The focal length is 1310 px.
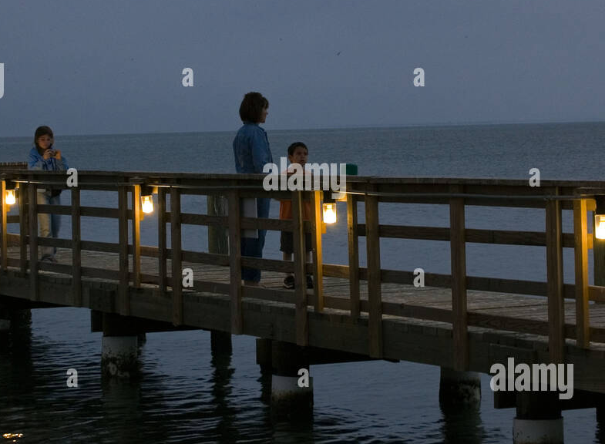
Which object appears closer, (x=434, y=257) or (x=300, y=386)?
(x=300, y=386)

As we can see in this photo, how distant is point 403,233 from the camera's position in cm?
970

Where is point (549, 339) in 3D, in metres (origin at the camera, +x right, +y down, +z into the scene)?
(1.62, 0.77, 8.59)

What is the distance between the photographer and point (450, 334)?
30.7ft

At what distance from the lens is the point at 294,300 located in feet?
34.8

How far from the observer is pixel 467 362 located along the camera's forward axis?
916cm

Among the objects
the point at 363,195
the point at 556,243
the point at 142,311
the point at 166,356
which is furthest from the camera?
the point at 166,356

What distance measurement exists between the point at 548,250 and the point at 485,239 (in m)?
0.65

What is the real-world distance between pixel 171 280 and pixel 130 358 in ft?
5.22

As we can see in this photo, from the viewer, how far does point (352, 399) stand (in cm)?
1314

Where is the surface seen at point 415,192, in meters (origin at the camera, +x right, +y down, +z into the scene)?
(0.82, -0.21, 9.45)

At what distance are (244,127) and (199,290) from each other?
164 cm

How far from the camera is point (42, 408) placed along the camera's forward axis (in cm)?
1301

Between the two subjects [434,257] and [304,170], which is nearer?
[304,170]

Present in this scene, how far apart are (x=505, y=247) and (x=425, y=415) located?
60.0 feet

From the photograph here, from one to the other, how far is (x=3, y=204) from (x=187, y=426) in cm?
413

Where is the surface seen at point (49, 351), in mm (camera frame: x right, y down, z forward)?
(-3210, 1649, 16593)

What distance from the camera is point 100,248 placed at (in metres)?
13.2

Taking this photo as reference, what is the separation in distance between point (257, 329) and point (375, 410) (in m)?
2.07

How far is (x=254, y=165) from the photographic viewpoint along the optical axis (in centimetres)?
1126

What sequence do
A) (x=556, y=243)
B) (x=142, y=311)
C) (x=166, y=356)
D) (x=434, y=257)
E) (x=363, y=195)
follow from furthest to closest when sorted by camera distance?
(x=434, y=257) > (x=166, y=356) > (x=142, y=311) > (x=363, y=195) > (x=556, y=243)

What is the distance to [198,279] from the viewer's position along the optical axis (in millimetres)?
12325

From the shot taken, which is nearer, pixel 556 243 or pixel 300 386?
pixel 556 243
